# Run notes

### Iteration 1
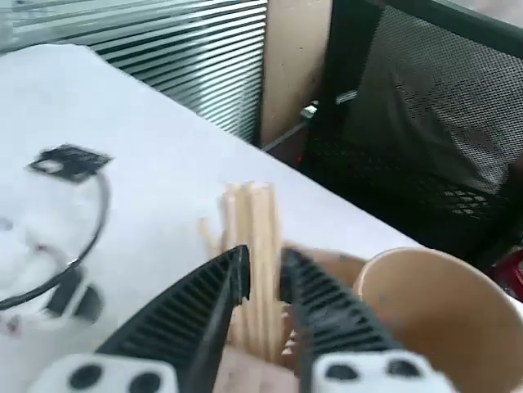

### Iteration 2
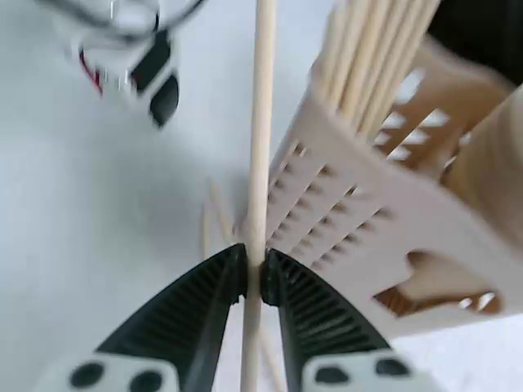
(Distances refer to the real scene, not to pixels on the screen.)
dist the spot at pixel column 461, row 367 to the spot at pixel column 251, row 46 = 337 millimetres.
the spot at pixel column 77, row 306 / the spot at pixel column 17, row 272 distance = 44 millimetres.
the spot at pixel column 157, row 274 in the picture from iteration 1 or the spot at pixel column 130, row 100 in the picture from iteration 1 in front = The spot at pixel column 157, row 274 in the picture from iteration 1.
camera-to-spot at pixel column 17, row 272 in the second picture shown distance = 238 millimetres.
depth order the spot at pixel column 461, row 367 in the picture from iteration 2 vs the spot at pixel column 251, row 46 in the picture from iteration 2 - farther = The spot at pixel column 251, row 46 in the picture from iteration 2.
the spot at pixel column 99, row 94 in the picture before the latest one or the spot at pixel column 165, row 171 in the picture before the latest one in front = The spot at pixel column 165, row 171 in the picture before the latest one.
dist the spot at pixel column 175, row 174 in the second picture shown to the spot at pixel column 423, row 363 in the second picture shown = 238 millimetres.
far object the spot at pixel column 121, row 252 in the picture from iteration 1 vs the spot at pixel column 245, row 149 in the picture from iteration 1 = The spot at pixel column 245, row 149 in the picture from iteration 1.
